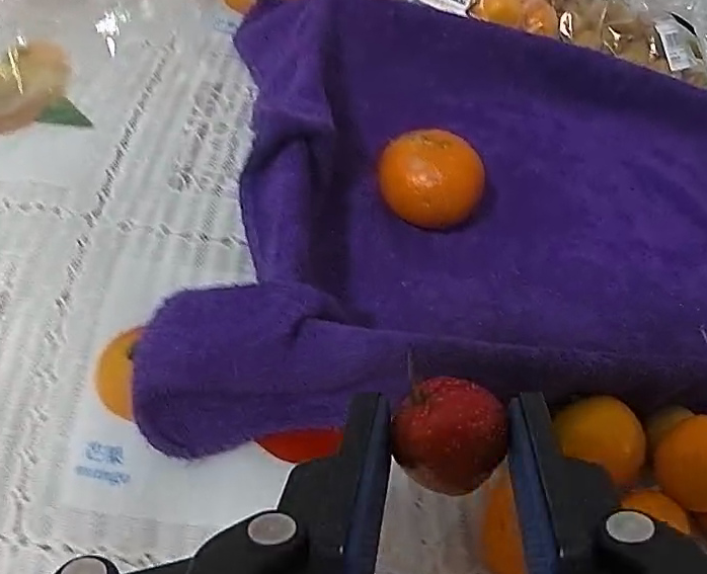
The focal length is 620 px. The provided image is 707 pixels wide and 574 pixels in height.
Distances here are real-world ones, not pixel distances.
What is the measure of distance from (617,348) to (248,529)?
19.4 cm

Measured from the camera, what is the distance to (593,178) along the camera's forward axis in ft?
0.972

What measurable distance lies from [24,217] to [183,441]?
0.112 metres

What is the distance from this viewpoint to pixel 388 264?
23.5 cm

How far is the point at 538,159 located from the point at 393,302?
0.410 feet

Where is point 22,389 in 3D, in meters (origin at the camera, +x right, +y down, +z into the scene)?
(-0.107, 0.033, 0.178)

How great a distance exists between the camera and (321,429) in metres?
0.191

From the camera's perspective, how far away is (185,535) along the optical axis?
164 millimetres

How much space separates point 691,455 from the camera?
16.8 cm

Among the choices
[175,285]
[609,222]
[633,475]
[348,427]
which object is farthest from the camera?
[609,222]

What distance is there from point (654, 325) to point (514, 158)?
10.6 cm

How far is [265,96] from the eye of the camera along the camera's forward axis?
9.97 inches

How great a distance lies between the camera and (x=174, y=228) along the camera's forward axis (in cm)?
22.9

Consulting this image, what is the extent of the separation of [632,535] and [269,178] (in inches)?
6.57

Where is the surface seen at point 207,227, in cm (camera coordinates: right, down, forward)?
(-5.6, -2.2, 23.2)

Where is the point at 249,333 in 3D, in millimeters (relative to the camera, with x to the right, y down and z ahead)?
(-28, 13, 166)

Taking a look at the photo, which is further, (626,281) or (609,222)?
(609,222)

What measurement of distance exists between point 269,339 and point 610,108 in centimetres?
26.5

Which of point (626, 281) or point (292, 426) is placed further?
point (626, 281)

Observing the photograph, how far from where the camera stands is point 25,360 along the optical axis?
183 millimetres

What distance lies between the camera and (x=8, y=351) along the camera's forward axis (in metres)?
0.183

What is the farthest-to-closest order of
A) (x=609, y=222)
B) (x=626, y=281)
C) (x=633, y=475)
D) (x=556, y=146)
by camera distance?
(x=556, y=146) > (x=609, y=222) > (x=626, y=281) > (x=633, y=475)

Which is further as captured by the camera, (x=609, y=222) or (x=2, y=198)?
(x=609, y=222)
